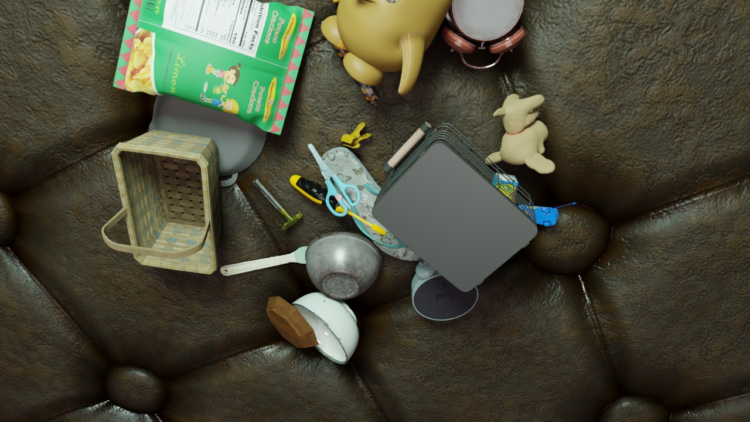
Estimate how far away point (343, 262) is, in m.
0.955
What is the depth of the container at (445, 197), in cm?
85.9
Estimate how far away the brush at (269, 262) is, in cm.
104.2
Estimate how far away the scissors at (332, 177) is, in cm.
91.5
